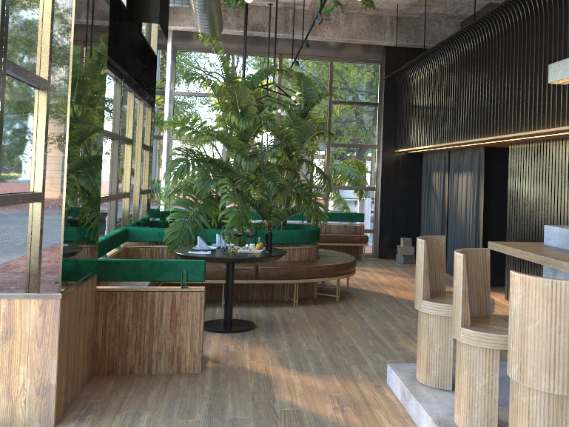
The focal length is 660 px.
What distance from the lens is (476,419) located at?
3.57 m

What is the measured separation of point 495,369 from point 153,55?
231 inches

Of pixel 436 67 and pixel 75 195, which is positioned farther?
pixel 436 67

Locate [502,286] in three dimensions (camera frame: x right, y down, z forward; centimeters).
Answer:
(316, 107, 939)

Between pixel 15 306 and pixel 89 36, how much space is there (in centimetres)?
175

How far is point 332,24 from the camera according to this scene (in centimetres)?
1141

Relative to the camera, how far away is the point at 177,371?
17.0ft

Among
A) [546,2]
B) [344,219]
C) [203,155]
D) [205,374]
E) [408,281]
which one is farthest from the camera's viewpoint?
[344,219]

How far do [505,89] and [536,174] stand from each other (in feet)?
3.57

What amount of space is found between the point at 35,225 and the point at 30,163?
1.18 feet

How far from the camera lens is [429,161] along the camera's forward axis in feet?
38.5

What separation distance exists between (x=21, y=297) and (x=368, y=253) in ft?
29.8

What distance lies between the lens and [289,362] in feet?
18.0

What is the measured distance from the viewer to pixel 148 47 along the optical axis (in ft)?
26.0

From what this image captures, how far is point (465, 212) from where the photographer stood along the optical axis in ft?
31.9

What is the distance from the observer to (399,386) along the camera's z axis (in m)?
4.55

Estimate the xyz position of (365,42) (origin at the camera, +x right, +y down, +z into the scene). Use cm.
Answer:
(145, -310, 1163)

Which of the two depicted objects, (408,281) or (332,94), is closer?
(332,94)

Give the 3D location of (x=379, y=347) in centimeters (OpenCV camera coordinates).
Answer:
(87, 120, 597)

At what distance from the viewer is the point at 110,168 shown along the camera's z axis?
7.83m

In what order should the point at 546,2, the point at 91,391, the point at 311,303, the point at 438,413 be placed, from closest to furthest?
the point at 438,413
the point at 91,391
the point at 546,2
the point at 311,303

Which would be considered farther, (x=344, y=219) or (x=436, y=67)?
(x=344, y=219)

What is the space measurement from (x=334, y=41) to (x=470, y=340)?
29.4ft
